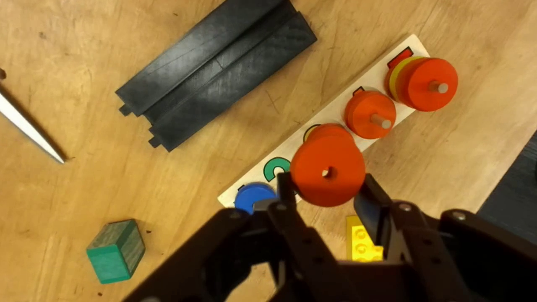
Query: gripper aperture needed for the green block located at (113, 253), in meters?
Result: 0.046m
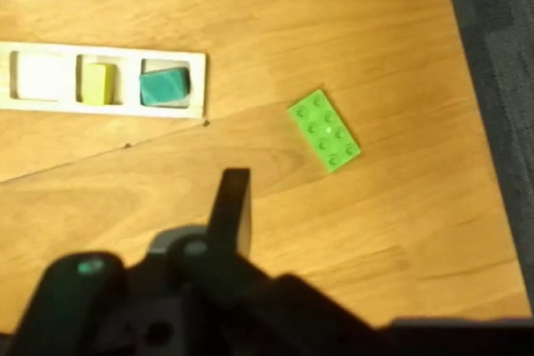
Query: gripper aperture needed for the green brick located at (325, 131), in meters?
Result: 0.034m
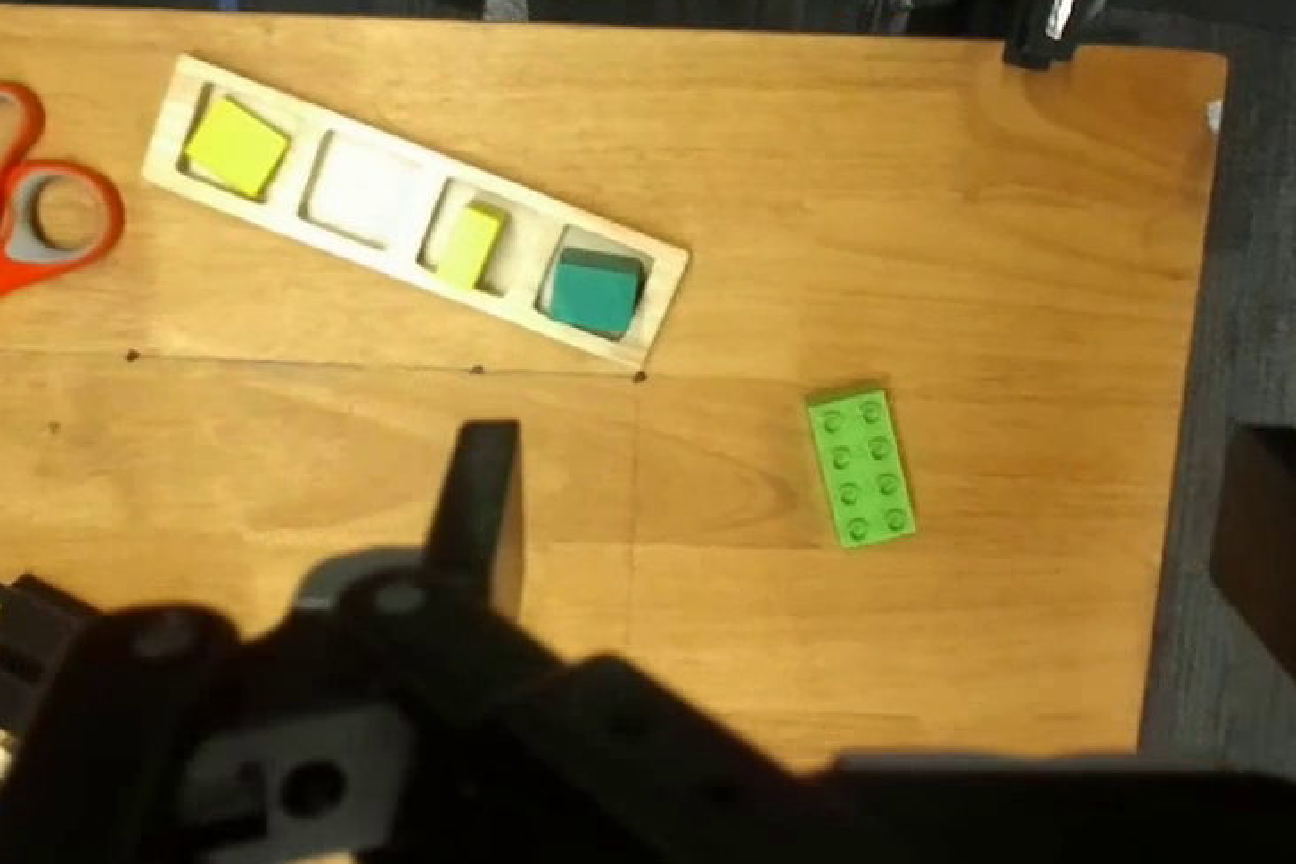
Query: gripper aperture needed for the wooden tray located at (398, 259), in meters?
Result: 0.055m
